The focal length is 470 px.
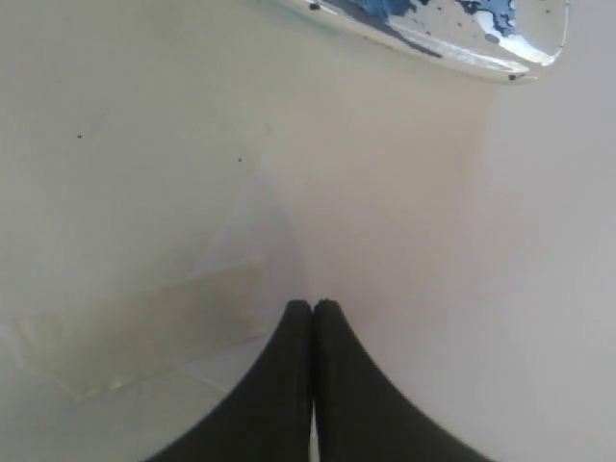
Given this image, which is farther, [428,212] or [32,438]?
[428,212]

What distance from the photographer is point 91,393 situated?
9.8 cm

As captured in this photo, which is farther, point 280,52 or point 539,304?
point 539,304

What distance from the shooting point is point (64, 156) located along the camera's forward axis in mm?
102

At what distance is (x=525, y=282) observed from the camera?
15.6 centimetres

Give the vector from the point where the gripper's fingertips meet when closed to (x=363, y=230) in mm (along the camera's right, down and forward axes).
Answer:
(14, -26, 13)

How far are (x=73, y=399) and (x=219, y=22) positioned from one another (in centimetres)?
9.4

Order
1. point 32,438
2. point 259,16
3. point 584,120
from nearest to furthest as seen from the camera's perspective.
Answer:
point 32,438, point 259,16, point 584,120

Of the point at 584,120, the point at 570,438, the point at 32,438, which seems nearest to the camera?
the point at 32,438

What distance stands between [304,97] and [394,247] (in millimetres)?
49

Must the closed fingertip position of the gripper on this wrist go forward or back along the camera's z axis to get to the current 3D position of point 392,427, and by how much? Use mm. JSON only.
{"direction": "back", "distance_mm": 53}

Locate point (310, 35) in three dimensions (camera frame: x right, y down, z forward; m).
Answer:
(0.001, -0.049, 0.135)

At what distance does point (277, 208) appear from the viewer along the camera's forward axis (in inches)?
4.80

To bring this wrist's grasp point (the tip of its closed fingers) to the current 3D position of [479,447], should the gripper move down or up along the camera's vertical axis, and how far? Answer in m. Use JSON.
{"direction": "down", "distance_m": 0.037}

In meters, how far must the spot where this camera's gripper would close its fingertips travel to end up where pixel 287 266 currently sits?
0.019

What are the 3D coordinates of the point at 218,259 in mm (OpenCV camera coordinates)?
(-21, 12, 113)

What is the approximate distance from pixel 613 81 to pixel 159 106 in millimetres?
184

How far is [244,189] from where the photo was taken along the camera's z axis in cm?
11.9

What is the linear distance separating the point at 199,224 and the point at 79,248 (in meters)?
0.026

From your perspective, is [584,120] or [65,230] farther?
[584,120]

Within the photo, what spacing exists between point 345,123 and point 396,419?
0.281 ft

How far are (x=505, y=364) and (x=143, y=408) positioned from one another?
10.6 cm

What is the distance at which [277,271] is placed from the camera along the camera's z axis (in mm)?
119

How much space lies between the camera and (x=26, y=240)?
97 millimetres

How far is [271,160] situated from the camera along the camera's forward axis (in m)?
0.123

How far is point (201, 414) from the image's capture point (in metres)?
0.106

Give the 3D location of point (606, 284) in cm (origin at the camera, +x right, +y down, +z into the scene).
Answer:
(10.9, 2.7, 17.3)
